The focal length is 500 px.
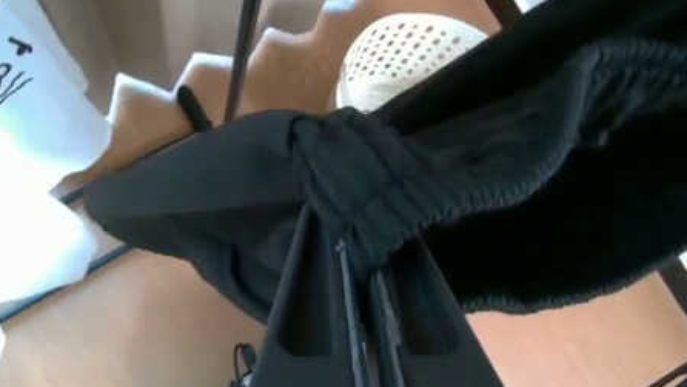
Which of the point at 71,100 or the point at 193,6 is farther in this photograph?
the point at 193,6

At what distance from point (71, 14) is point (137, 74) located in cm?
38.5

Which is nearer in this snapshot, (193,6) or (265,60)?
(193,6)

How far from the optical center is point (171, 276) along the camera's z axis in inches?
46.13

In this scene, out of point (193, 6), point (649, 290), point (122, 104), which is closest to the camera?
point (193, 6)

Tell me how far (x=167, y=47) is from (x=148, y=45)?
1.47 inches

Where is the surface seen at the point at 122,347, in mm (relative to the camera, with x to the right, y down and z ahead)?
(-508, 354, 1107)

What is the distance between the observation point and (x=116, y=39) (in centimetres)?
103.4

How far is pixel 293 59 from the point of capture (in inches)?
55.15

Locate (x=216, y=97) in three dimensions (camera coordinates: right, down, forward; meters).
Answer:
(-0.327, -0.244, 1.293)

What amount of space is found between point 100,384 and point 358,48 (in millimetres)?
951

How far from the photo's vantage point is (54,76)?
58.7 cm

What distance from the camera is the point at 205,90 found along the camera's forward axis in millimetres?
1290

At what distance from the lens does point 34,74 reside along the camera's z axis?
55.4cm

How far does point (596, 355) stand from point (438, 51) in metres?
0.96

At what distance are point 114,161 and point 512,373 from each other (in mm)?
1165

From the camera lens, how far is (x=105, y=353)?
1.09m

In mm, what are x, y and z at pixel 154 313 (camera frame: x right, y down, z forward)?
(-444, 282, 1143)

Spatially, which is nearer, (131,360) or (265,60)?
(131,360)

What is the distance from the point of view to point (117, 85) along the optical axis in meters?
1.24

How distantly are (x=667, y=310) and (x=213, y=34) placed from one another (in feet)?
4.96

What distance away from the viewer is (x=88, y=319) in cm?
109.9

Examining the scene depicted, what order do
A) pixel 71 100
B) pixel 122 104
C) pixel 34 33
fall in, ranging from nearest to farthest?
pixel 34 33 → pixel 71 100 → pixel 122 104
